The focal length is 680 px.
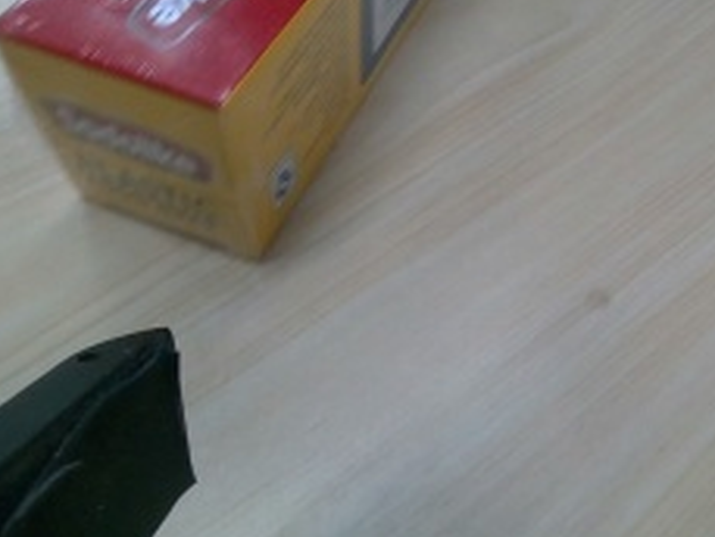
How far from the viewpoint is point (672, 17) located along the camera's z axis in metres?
0.227

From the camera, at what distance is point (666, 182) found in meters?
0.187

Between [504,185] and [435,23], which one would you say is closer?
[504,185]

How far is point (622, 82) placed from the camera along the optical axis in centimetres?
20.9

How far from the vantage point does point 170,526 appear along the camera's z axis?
140 millimetres

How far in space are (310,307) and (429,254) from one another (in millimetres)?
33

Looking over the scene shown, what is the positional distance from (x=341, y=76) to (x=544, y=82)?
0.069 m

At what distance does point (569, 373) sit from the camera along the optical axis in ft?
0.511

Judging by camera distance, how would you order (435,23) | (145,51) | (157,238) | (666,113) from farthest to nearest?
(435,23) → (666,113) → (157,238) → (145,51)

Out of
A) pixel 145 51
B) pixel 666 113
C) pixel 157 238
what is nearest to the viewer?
pixel 145 51

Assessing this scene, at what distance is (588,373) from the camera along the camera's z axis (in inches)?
6.13

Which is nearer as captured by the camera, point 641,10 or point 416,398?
point 416,398

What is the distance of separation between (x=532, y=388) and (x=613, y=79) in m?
0.112

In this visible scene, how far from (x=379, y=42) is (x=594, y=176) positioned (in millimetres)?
73

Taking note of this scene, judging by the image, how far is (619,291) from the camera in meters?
0.168

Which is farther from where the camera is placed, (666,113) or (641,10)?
(641,10)

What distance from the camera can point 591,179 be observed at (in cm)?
18.8

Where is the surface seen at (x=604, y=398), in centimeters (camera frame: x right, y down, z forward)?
(5.8, 3.0, 15.2)

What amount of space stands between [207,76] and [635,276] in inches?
4.44

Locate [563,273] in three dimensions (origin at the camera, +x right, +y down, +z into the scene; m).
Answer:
(0.053, 0.001, 0.171)

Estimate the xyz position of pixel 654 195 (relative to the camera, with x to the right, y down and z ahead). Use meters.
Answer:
(0.084, -0.021, 0.184)

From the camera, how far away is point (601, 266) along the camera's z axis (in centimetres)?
17.2

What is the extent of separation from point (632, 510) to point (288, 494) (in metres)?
0.074
